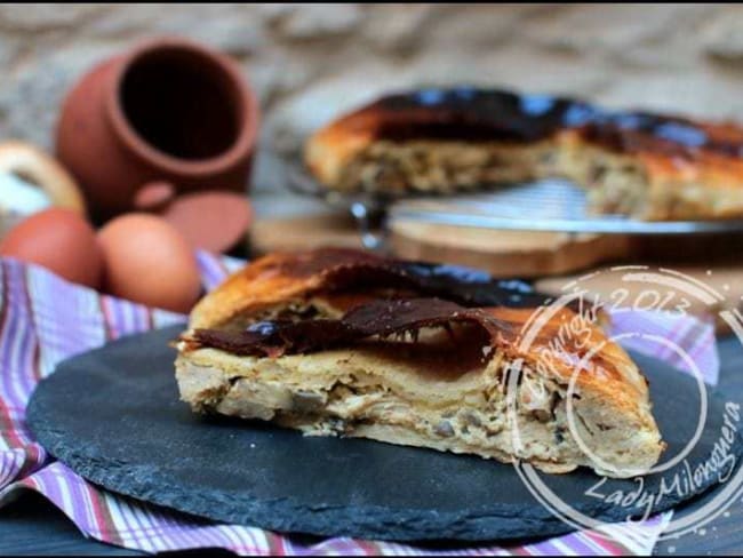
Input: If you measured straight from the terracotta pot at <158, 125> to the brown egg at <149, 262> with a ruler, what would you get?
Output: 19.8 cm
Input: Do you know how wide the brown egg at <149, 262> is?
Output: 3.8 cm
Input: What's the terracotta pot's width?
Output: 10.5 cm
Input: The terracotta pot and the brown egg at <149, 262>: which one is nearer to the camera?
Output: The brown egg
